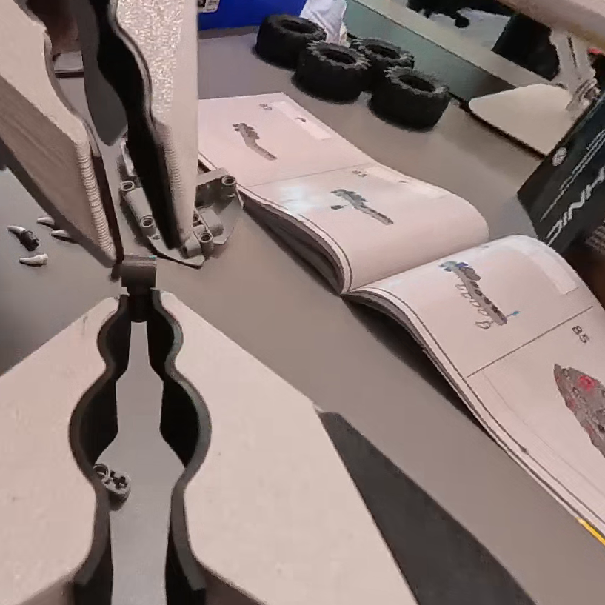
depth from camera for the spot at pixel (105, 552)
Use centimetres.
The camera is separated from the spot at pixel (105, 552) by 6.8 centimetres.
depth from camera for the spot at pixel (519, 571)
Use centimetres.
The camera is separated from the spot at pixel (519, 571) by 23.5 centimetres.
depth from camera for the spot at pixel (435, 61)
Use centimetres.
The camera is separated from the spot at pixel (435, 61) by 66.0 centimetres.
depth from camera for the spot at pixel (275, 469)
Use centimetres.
The camera is separated from the spot at pixel (275, 469) by 8.4 centimetres.
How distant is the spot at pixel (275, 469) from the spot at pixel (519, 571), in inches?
Measured in 3D, the distance from the spot at pixel (519, 571) to the spot at pixel (275, 469) is 7.3 inches.
